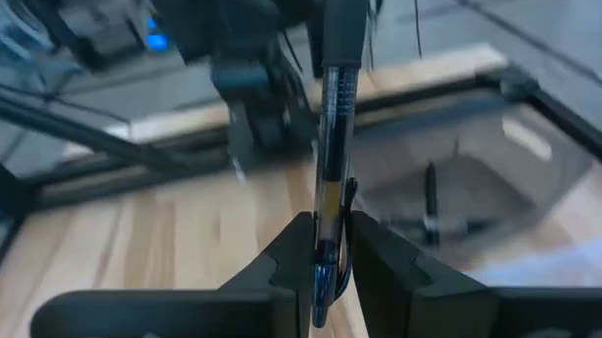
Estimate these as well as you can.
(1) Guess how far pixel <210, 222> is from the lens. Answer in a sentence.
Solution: Looking through the camera, pixel <210, 222> is about 388 mm away.
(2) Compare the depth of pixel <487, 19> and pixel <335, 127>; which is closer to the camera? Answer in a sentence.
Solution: Between pixel <487, 19> and pixel <335, 127>, the lens is nearest to pixel <335, 127>.
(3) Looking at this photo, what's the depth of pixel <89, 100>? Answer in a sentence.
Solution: In this image, the depth of pixel <89, 100> is roughly 2732 mm.
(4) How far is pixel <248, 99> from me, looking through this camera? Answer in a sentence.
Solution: Looking through the camera, pixel <248, 99> is about 384 mm away.
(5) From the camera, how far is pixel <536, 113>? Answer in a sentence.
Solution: The camera is separated from pixel <536, 113> by 435 mm.
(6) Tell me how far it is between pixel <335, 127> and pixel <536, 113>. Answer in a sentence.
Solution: Pixel <335, 127> and pixel <536, 113> sit about 465 mm from each other.
